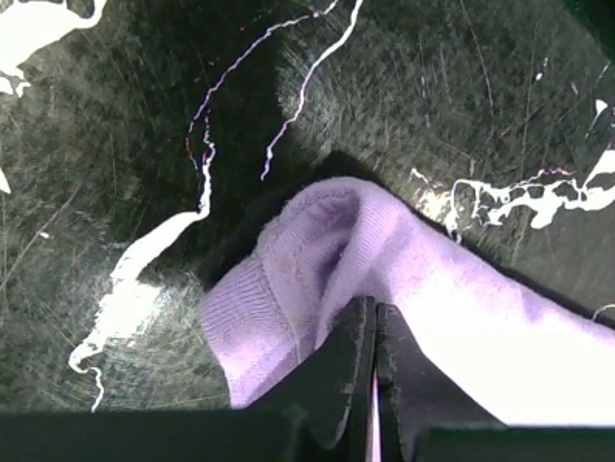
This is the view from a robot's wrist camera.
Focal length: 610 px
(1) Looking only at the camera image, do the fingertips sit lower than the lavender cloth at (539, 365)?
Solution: no
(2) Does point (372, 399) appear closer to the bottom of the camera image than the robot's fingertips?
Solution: yes
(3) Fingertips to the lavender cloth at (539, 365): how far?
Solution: 6 centimetres
